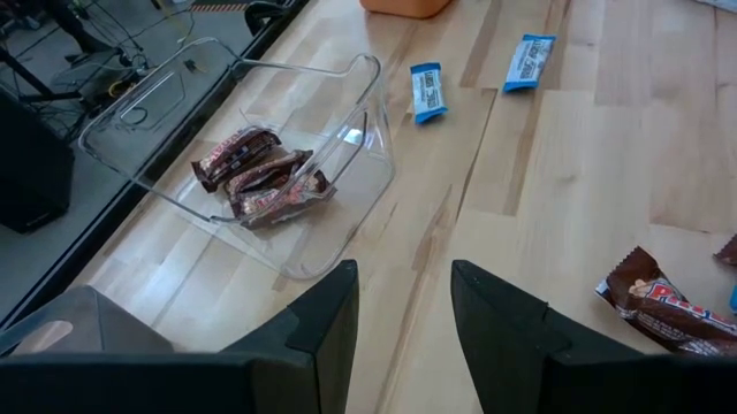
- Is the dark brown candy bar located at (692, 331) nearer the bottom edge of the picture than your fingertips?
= yes
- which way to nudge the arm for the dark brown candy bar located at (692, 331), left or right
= right
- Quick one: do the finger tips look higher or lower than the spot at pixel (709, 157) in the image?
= lower
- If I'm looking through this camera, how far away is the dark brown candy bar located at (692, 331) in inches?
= 7.8
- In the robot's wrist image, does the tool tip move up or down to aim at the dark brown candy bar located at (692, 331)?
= down
